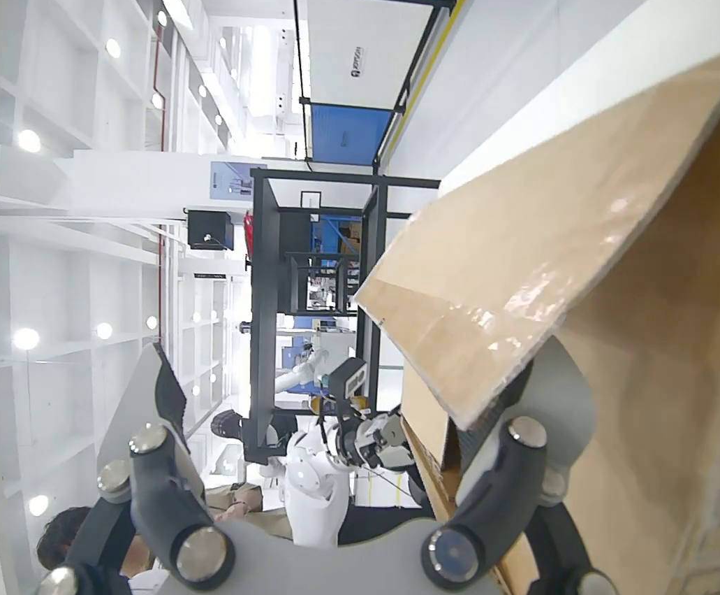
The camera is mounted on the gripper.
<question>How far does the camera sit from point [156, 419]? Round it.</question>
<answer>From the lens, point [156, 419] is about 3in away.</answer>
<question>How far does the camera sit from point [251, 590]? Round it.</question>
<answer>From the lens, point [251, 590] is about 2in away.</answer>
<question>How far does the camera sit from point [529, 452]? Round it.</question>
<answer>From the lens, point [529, 452] is about 3in away.</answer>
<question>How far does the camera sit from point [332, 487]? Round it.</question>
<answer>From the lens, point [332, 487] is about 20in away.</answer>
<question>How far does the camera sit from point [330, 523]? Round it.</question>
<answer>From the lens, point [330, 523] is about 22in away.</answer>
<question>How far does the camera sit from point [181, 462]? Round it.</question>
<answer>From the lens, point [181, 462] is about 3in away.</answer>
